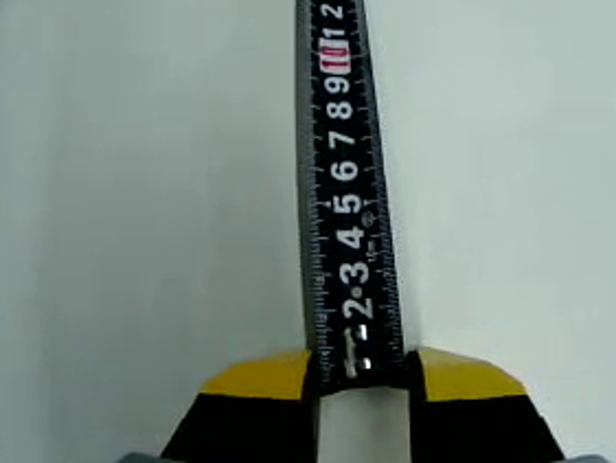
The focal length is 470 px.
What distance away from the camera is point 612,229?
0.442 ft

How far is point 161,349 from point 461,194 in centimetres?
11.0

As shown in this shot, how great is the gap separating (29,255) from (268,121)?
10.5 centimetres

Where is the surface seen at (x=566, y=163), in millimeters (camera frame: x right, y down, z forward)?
(89, -20, 141)

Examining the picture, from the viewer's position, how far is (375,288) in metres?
0.12

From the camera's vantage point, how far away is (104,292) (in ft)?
0.49

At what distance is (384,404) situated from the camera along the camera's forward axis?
0.13 m

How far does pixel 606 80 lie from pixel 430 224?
3.62 inches

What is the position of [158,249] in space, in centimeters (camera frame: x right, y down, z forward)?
(-5.0, 0.7, 15.1)

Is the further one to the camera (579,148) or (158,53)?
(158,53)

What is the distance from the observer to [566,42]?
14.9 centimetres

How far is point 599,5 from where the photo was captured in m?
0.15

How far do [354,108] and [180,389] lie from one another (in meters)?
0.10

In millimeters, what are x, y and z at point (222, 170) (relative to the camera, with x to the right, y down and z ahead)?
(-29, -20, 153)

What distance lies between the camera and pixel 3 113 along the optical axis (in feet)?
0.56

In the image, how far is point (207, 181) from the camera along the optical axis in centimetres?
15.3

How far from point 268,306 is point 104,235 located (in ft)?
0.21

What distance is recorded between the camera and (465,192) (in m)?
0.14

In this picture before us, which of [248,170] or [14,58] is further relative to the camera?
[14,58]
